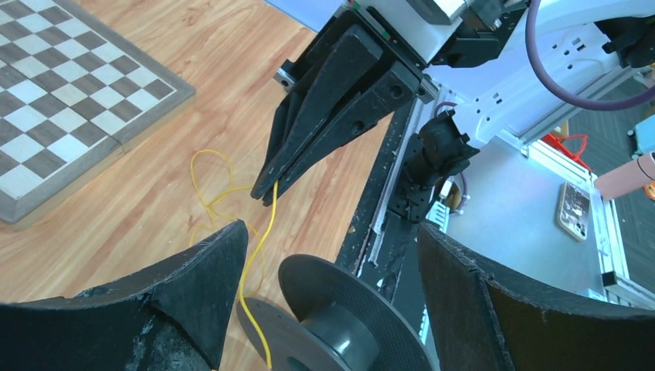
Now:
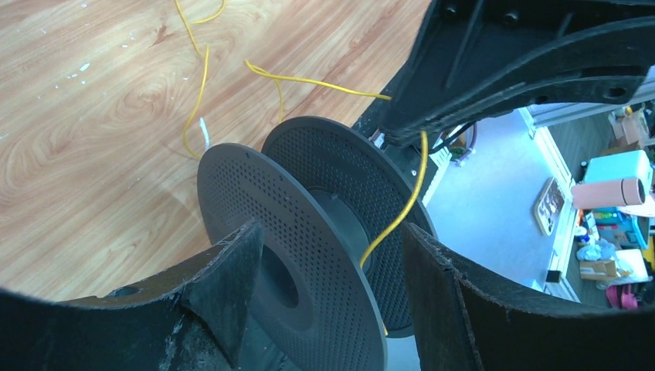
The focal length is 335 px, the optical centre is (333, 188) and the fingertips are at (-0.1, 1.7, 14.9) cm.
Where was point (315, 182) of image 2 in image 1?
[321, 295]
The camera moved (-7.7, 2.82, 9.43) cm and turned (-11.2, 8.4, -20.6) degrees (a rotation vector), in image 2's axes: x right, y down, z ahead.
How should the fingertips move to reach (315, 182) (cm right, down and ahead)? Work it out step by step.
Same point in image 1: (321, 295)
Lens distortion: small
With the camera's turn undone = (321, 295) rotated by (11.2, -8.4, 20.6) degrees = (249, 210)
Disparity in x = 249 - 315 = -66 px
Pixels from centre = 249 - 333 = -84 px
Depth = (focal length · move right - pixels from centre · move ahead) / disparity = (335 · (-7.7) - (-84) · 9.43) / (-66) = (-2579.5 - (-792.12)) / (-66) = -1787.38 / (-66) = 27.1 cm
Right of the camera = (x - centre x) · depth / focal length = (315 - 333) · 27.1 / 335 = -1.5 cm
Down from the camera = (y - centre y) · depth / focal length = (182 - 188) · 27.1 / 335 = -0.5 cm
From the fingertips = (right, down, depth) - fingertips = (-1.5, -0.5, 27.1) - (-0.1, 1.7, 14.9) = (-1.4, -2.2, 12.2) cm
Between the fingers? no
